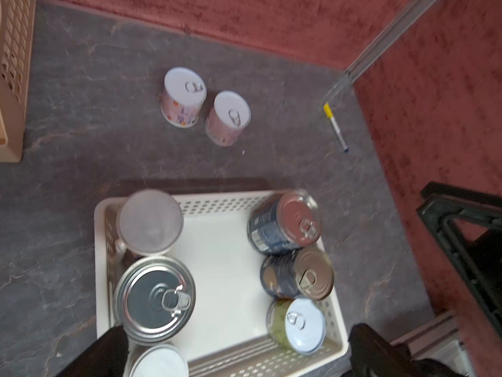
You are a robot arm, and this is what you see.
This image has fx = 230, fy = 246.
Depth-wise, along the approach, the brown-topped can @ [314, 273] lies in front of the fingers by 0.206 m.
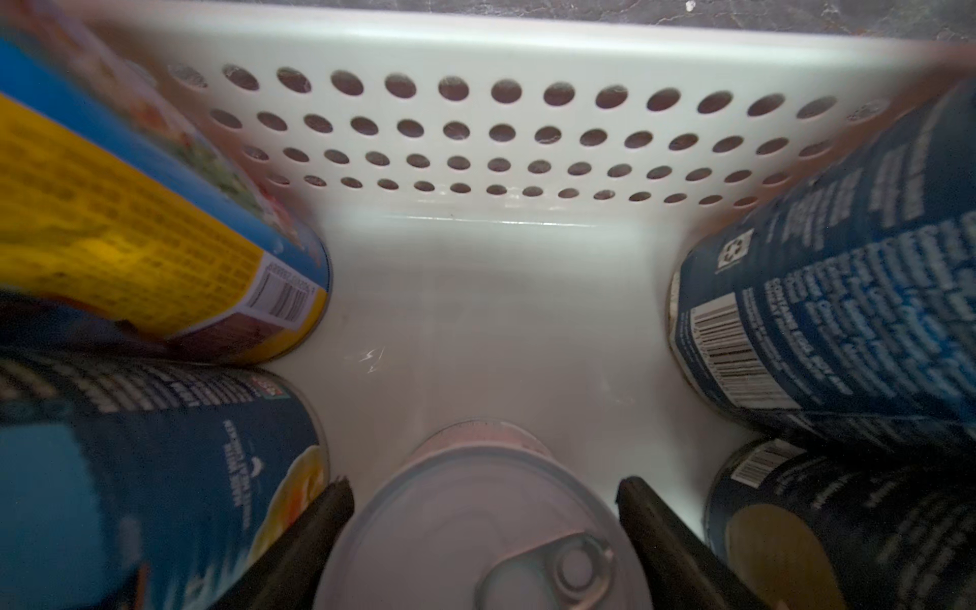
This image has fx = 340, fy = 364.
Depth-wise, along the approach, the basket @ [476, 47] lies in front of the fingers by 0.041 m.
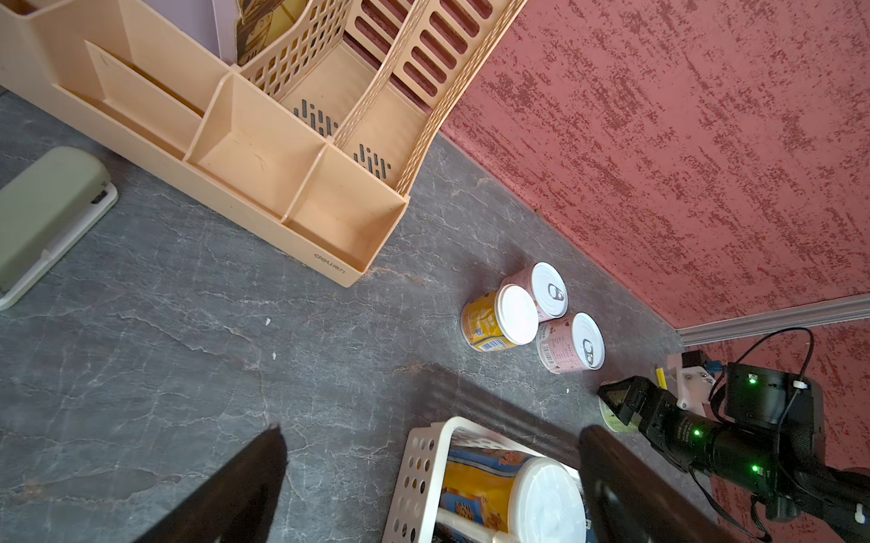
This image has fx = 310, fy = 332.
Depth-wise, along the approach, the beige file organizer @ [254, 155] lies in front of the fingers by 0.237 m.
